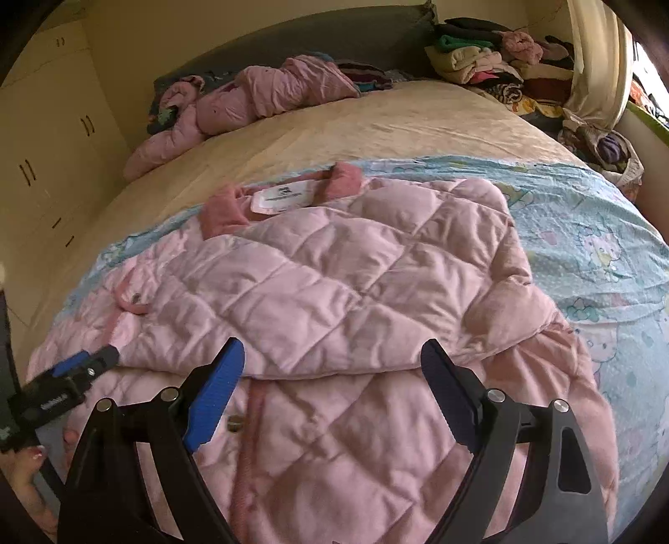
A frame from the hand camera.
Relative to the camera, the point at [478, 353] sits at a depth of 0.15 m.
As far as I can tell, the point at [158, 196] is 0.68 m from the camera.
The point at [299, 78] lies at roughly 0.88 m from the camera.
Between the point at [218, 102] and the point at [339, 287], the object deeper in the scene is the point at [218, 102].
The camera sees the point at [282, 273] at a depth of 0.21 m.
Measured in 3D, the distance from the point at [218, 102] to the point at [478, 353] is 1.38 m.
Seen from the camera, the point at [455, 231] lies at a depth of 0.21 m.
